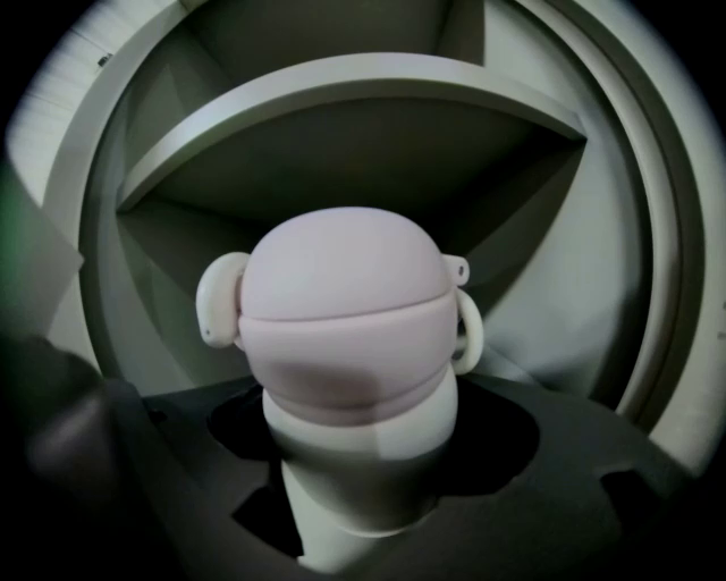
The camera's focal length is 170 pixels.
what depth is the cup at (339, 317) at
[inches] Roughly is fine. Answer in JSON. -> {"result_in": 2}
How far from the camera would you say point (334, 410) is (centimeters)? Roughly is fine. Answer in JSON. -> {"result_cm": 6}
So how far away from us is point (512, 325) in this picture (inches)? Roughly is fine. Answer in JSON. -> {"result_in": 6}
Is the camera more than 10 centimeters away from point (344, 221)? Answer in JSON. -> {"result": false}
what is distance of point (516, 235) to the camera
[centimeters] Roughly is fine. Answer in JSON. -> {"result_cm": 13}
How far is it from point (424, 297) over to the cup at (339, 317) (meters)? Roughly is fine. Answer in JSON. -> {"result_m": 0.03}
